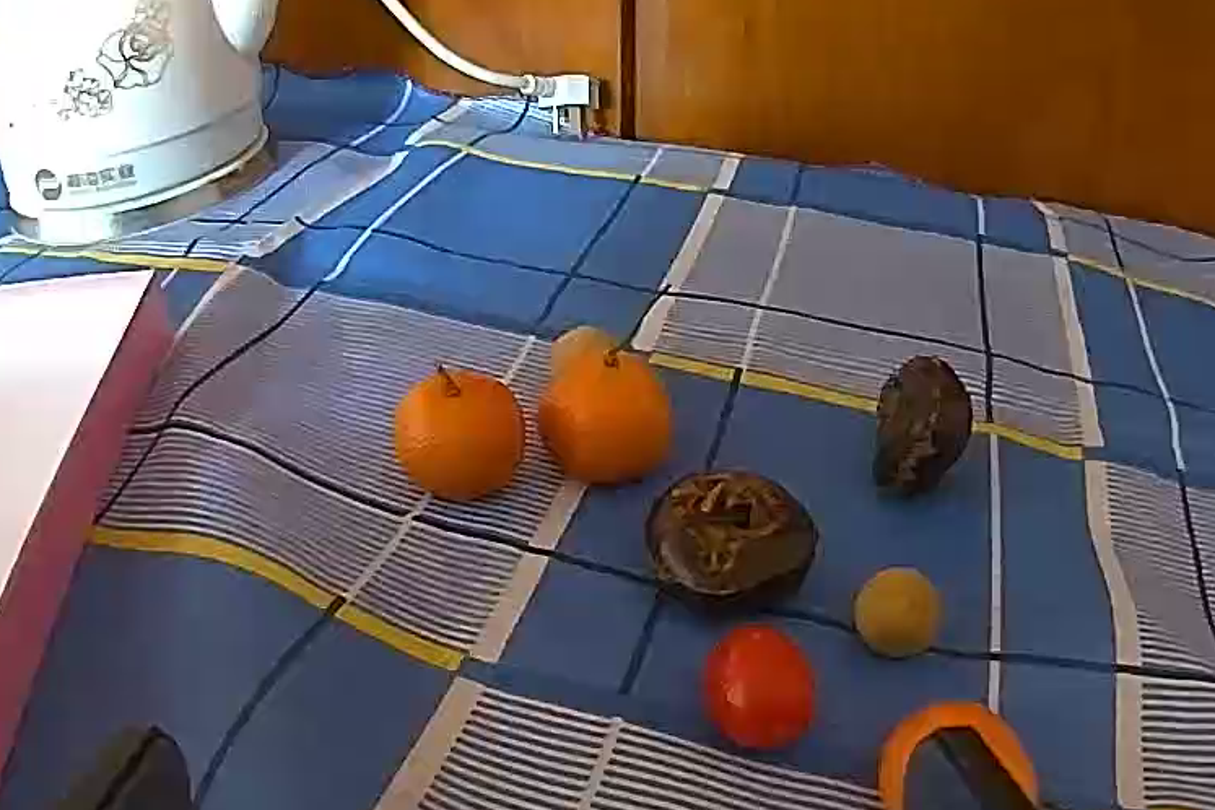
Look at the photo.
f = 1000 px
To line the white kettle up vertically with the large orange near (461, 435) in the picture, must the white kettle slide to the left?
No.
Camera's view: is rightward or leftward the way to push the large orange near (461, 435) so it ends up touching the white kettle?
Leftward.
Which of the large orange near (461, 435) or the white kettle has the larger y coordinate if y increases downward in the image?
The large orange.
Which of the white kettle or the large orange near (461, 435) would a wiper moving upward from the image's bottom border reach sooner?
The large orange.
